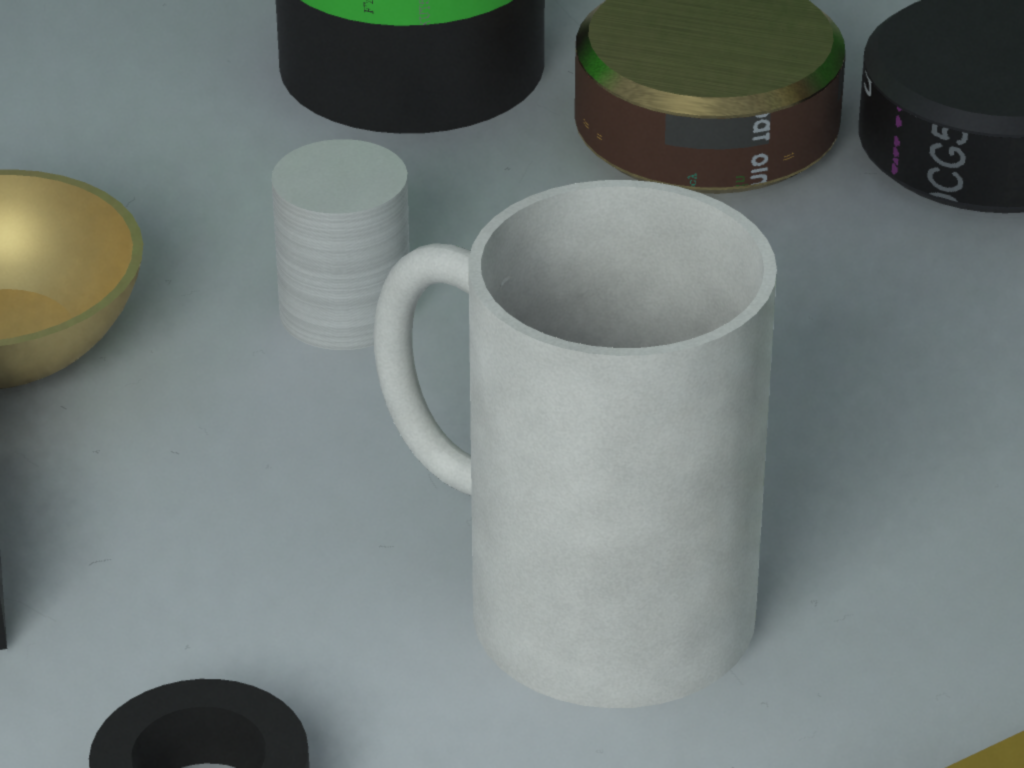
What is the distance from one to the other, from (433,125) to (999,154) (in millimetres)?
181

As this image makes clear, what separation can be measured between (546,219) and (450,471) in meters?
0.079

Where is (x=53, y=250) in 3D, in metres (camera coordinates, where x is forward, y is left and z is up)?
(0.908, 0.136, 0.040)

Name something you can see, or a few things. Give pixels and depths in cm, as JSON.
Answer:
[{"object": "can", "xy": [709, 90], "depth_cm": 93.7}]

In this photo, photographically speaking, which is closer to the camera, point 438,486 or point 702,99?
point 438,486

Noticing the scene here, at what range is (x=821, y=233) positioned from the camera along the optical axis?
36.91 inches

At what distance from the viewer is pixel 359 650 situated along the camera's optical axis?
2.580 feet

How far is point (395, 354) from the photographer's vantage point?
2.589 ft

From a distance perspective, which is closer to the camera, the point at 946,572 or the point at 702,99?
the point at 946,572

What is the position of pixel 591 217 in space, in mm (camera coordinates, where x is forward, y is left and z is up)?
(764, -20, 41)

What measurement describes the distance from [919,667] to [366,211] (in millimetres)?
206

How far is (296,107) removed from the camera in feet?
3.268

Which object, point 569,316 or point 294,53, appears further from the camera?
point 294,53

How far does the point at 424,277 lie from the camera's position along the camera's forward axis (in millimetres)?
766

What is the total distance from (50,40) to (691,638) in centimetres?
38.0

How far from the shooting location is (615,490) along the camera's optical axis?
2.384 ft

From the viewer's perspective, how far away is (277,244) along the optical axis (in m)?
0.884

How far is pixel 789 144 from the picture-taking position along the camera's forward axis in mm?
947
